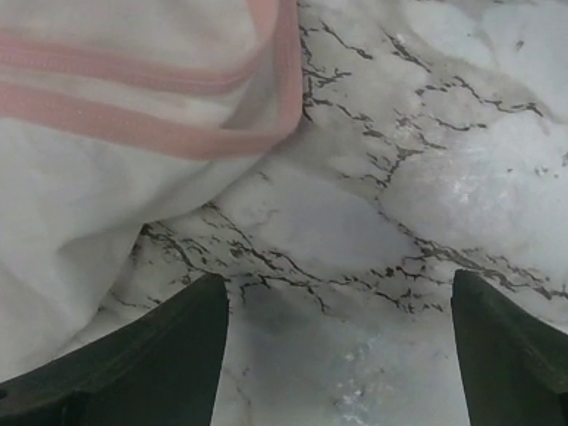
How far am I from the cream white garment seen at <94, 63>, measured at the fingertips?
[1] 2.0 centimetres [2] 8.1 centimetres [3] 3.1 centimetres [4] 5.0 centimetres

[2] 8.1 centimetres

